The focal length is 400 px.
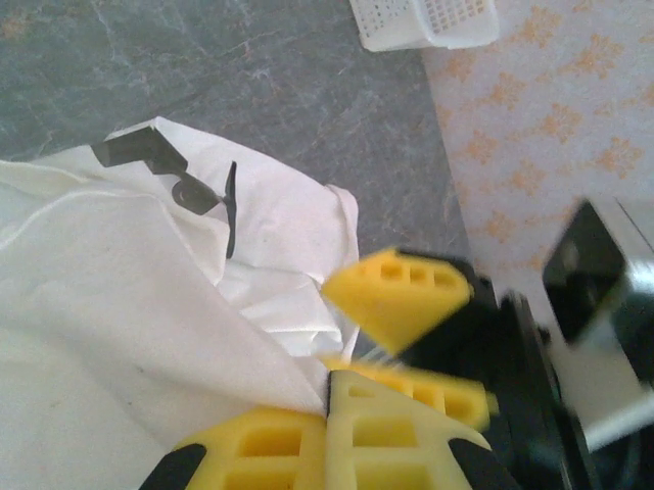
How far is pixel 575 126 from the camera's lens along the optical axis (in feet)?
1.905

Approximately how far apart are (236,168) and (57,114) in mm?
139

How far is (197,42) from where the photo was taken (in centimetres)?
36.4

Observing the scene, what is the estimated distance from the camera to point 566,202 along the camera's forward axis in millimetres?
613

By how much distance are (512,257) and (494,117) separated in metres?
0.237

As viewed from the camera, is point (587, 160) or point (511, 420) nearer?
point (511, 420)

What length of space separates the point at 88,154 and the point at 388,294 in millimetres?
194

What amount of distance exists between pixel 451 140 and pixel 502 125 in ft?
0.293

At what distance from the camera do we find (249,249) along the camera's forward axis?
357 millimetres

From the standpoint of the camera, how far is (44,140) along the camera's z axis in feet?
0.892

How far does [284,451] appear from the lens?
0.229ft

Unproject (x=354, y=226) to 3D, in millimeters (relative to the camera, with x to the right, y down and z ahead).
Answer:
(36, -23, 456)

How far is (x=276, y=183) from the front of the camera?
388mm

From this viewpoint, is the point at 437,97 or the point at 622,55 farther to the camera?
the point at 437,97

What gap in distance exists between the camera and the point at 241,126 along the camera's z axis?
387mm

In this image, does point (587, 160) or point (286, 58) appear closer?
point (286, 58)

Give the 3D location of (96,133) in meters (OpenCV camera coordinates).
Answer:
(-0.167, -0.084, 0.295)

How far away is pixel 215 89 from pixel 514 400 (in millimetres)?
348

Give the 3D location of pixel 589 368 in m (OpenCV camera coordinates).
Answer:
(0.093, 0.043, 0.139)

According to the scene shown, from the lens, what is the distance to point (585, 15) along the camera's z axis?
1.783 ft

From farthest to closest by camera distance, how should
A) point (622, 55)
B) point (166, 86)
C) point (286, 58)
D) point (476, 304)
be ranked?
point (622, 55)
point (286, 58)
point (166, 86)
point (476, 304)

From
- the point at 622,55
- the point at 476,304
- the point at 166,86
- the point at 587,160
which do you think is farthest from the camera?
the point at 587,160

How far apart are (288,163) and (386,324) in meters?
0.274
